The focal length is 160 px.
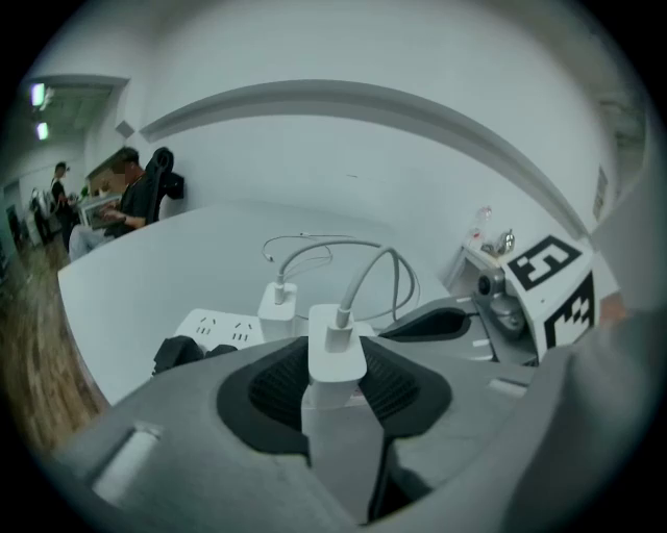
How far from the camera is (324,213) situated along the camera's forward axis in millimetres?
878

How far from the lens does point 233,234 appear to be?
43.3 cm

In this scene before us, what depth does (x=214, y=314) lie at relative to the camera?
15.5cm

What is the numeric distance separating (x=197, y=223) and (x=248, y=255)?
0.360 m

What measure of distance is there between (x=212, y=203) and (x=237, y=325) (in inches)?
60.38

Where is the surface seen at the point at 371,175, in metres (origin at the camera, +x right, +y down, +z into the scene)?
(0.239, -0.543, 0.880)

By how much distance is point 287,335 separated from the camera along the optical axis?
125 millimetres

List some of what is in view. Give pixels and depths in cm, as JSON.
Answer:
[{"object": "white charger", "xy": [336, 352], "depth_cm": 8.7}]

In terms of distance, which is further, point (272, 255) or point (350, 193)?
point (350, 193)

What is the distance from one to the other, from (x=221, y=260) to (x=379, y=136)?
102.4 centimetres

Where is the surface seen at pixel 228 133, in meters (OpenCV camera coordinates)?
(-0.794, -0.994, 0.863)

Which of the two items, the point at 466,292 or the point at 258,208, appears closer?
the point at 258,208

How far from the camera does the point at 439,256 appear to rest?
1014 mm

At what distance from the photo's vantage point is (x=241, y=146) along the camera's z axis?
904 mm

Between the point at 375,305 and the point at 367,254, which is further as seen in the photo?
the point at 367,254

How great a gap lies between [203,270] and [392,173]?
1025mm

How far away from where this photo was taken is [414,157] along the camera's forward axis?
78.0 centimetres

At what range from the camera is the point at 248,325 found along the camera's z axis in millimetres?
157
